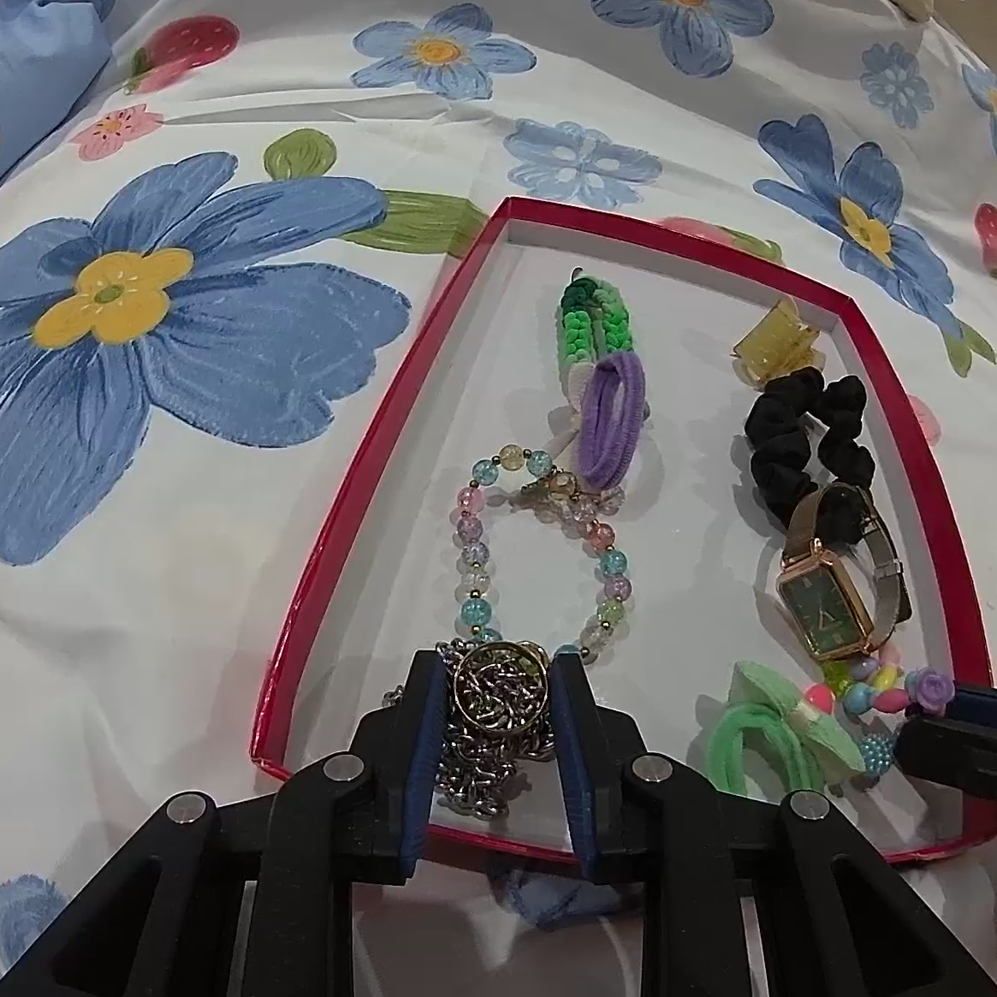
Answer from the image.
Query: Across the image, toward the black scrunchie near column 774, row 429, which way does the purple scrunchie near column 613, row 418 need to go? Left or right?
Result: right
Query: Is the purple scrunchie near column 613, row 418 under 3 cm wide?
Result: yep
